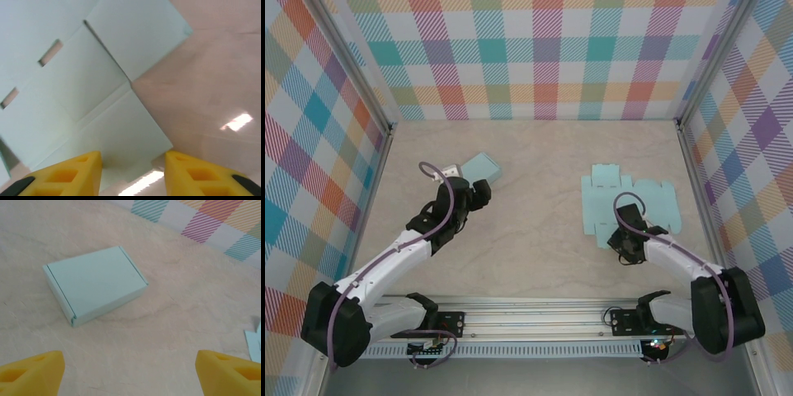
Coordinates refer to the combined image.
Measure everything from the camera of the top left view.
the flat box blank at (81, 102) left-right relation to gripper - left
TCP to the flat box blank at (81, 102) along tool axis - 2 centimetres
